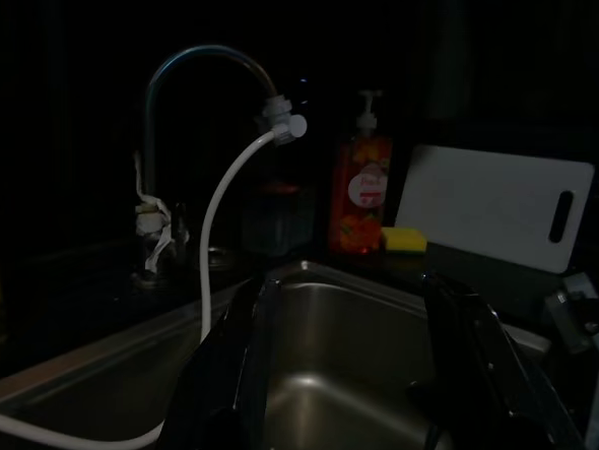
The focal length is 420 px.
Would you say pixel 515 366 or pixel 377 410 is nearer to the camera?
pixel 515 366

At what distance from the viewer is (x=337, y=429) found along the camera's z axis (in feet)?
1.94

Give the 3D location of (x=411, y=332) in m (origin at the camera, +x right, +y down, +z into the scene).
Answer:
(0.159, 0.153, 0.575)

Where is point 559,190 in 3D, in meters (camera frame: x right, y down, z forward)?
(0.450, -0.060, 0.693)

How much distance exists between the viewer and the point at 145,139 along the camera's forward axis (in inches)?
17.77

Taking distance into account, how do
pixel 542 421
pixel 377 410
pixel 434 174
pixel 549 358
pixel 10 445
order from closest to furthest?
pixel 542 421 < pixel 10 445 < pixel 549 358 < pixel 377 410 < pixel 434 174

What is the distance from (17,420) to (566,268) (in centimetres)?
77.0

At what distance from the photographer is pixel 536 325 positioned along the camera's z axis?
51.8cm

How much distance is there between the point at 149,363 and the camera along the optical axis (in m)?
0.45

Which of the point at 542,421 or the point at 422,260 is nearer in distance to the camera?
the point at 542,421

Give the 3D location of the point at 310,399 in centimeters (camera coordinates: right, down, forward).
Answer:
(1.7, 27.0, 62.8)

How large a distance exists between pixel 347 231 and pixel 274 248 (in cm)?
12.2

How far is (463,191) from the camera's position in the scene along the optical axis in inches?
30.22

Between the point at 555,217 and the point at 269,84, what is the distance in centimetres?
54.1

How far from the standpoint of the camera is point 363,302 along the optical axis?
60.8 cm

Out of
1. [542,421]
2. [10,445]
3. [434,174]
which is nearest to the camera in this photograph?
[542,421]

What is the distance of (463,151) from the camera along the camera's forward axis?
2.536ft

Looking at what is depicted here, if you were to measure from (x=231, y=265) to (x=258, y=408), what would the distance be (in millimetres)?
526

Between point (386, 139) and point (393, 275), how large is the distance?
0.22 m

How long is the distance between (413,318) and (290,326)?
0.18m

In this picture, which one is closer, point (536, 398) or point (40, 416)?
point (536, 398)

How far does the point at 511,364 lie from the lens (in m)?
0.07

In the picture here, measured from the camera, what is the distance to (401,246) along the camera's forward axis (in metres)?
0.71
